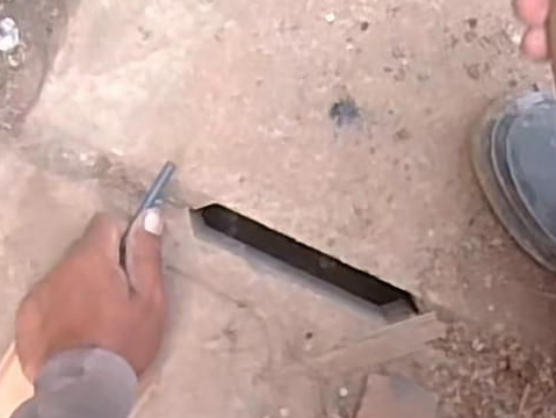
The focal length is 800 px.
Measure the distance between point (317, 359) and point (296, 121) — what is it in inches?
7.38

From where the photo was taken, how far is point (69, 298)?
547mm

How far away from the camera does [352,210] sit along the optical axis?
2.048ft

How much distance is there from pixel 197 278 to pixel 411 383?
0.185 m

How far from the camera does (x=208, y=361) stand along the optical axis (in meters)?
0.642

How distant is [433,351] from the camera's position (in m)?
0.632

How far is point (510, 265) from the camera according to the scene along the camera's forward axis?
2.036ft

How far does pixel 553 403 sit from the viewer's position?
627mm

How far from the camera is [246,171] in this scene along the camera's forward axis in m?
0.622

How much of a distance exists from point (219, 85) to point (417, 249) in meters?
0.199

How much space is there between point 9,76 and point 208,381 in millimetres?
294

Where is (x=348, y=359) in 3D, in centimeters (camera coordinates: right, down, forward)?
(5.5, 11.7, 63.6)

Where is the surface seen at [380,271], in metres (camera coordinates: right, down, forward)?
(0.079, 0.048, 0.628)

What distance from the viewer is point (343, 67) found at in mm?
610

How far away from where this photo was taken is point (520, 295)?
0.623 metres

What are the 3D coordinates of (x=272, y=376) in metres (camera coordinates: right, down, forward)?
(-0.005, 0.132, 0.640)

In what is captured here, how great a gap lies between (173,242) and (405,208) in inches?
7.21

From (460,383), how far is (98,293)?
0.289m
